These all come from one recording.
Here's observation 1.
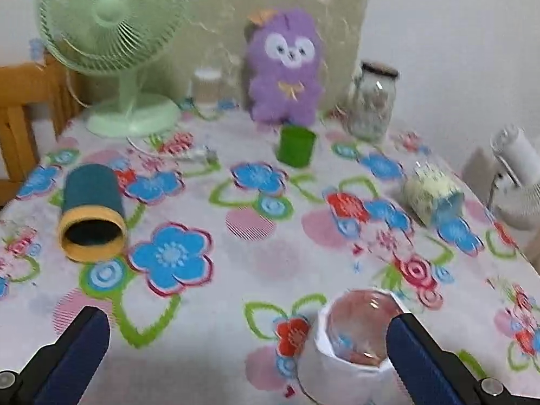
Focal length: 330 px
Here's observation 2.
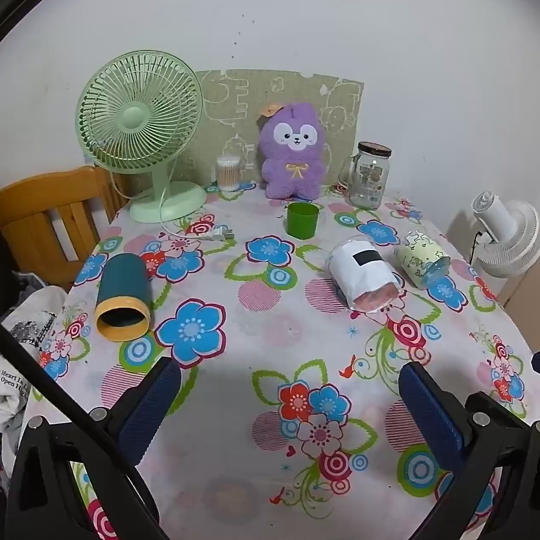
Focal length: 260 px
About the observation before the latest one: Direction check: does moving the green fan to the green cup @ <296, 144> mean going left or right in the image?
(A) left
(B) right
B
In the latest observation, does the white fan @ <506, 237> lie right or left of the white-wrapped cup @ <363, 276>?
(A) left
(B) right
B
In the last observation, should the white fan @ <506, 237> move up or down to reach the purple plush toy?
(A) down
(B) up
B
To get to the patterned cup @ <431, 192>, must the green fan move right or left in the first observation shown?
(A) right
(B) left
A
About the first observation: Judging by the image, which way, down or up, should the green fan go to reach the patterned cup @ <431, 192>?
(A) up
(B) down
B
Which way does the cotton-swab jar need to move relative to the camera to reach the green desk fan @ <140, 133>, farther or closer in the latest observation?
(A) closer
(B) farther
A
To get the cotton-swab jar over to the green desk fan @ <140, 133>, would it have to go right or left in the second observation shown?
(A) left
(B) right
A
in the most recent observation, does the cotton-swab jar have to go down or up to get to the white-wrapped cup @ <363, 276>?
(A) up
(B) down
B
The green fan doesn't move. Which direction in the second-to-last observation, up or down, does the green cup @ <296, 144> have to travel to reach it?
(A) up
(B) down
A
